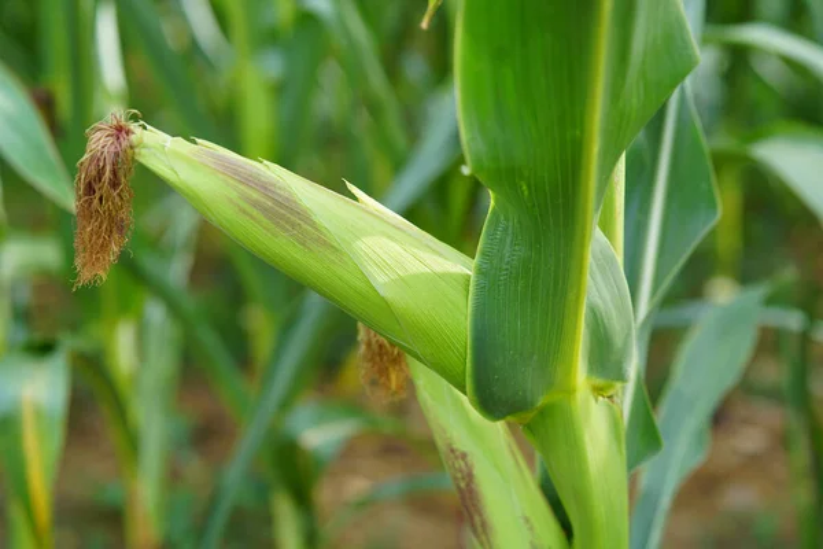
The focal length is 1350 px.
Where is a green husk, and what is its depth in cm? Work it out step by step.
Location: (329, 246)
Edge pixels: (135, 128), (464, 325)
Apparent span = √((464 - 135)² + (325 - 128)²) = 383 px
Physical span ≈ 16.0 cm
Distance = focal length · physical span / apparent span = 1350 · 16.0 / 383 = 56.4 cm
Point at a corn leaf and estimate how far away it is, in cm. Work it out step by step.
Location: (312, 332)
Edge pixels: (205, 542), (451, 98)
Apparent span = √((451 - 205)² + (542 - 98)²) = 508 px
Physical span ≈ 35.6 cm
Distance = focal length · physical span / apparent span = 1350 · 35.6 / 508 = 94.6 cm
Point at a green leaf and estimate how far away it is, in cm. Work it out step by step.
Location: (661, 232)
Edge pixels: (628, 467), (694, 2)
Apparent span = √((694 - 628)² + (467 - 2)²) = 470 px
Physical span ≈ 25.5 cm
Distance = focal length · physical span / apparent span = 1350 · 25.5 / 470 = 73.2 cm
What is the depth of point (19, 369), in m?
0.98
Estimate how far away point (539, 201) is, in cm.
53.1
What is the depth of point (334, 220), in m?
0.56
